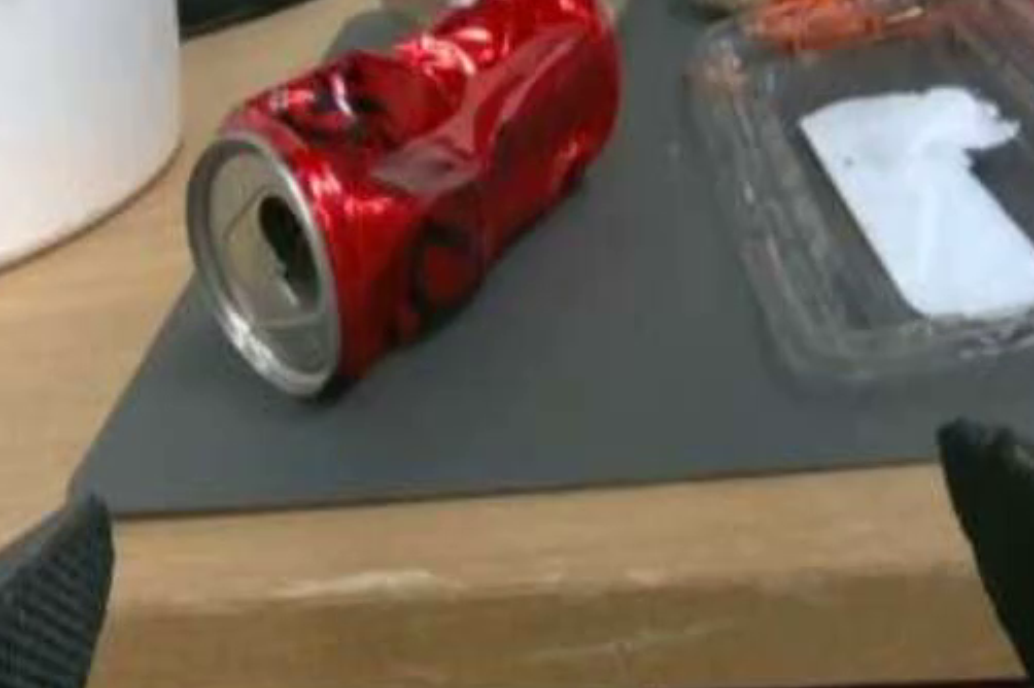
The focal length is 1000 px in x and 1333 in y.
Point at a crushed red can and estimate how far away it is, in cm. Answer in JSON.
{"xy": [357, 196], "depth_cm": 24.5}
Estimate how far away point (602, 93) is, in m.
0.32
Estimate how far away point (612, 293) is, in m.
0.28
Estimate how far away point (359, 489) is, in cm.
23.7
